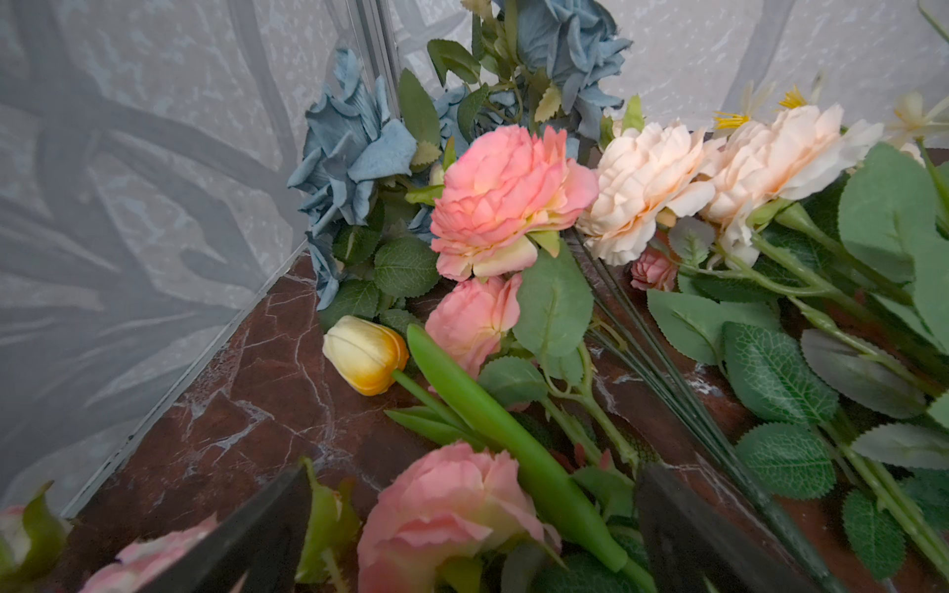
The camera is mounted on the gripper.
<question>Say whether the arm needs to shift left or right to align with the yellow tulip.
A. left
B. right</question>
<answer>A</answer>
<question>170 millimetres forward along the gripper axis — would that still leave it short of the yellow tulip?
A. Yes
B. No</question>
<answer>B</answer>
